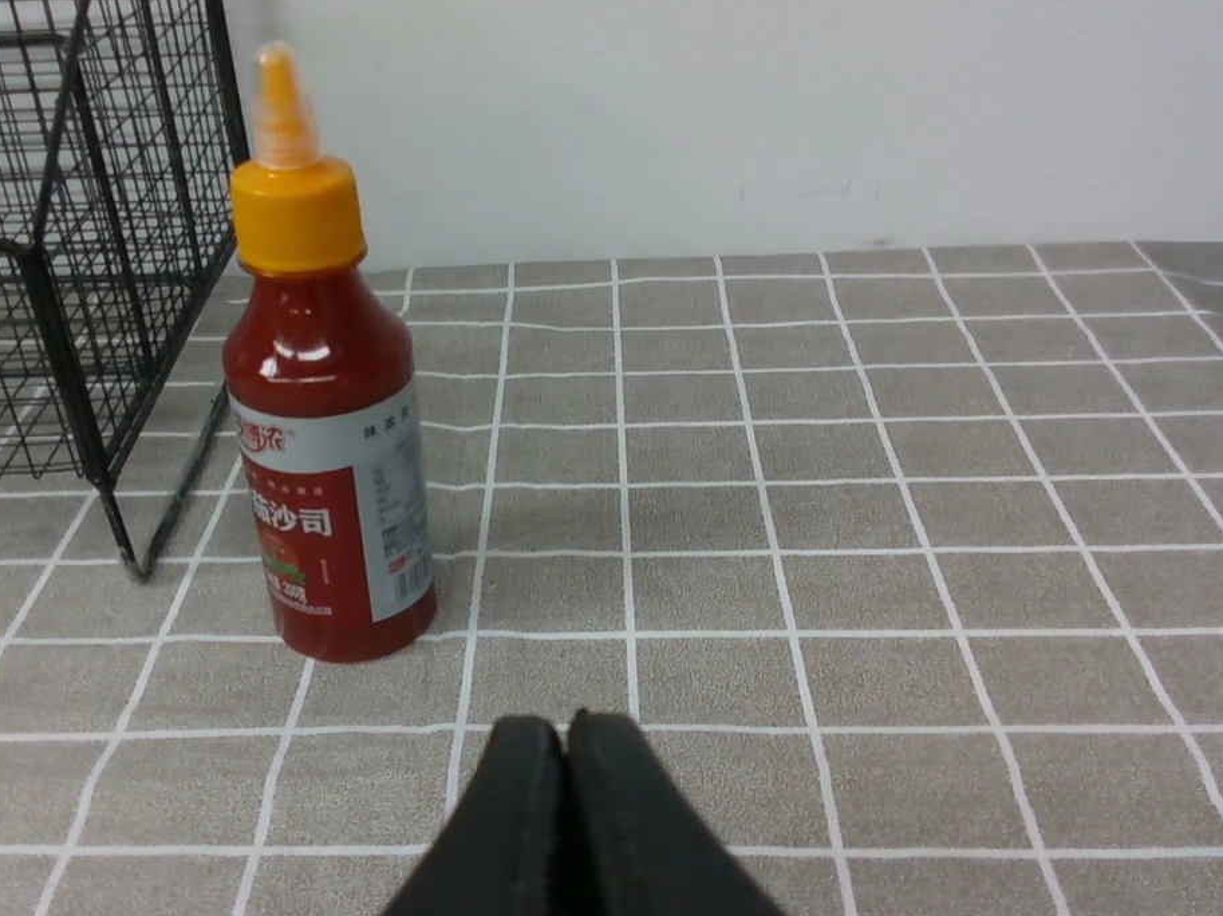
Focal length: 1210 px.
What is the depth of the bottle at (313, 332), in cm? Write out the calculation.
Actual span: about 17.3 cm
Opposite edges: (266, 46), (368, 657)
Apparent span = sqrt((368 - 266)^2 + (657 - 46)^2) = 619 px
Depth = focal length * actual span / apparent span = 1210 * 17.3 / 619 = 33.8 cm
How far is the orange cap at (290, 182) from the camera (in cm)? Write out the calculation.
Actual span: about 5.4 cm
Opposite edges: (269, 44), (305, 272)
Apparent span = sqrt((305 - 269)^2 + (272 - 44)^2) = 231 px
Depth = focal length * actual span / apparent span = 1210 * 5.4 / 231 = 28.3 cm
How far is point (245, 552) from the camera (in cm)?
41.6
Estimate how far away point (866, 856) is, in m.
0.302
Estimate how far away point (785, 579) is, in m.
0.390
